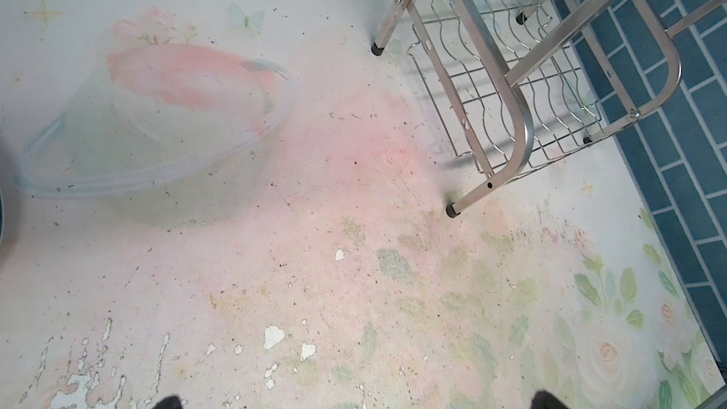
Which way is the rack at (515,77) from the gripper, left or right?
Right.
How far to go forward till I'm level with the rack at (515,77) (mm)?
Approx. 251 millimetres.
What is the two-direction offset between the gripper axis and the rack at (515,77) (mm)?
Right by 137 millimetres, up by 40 millimetres.
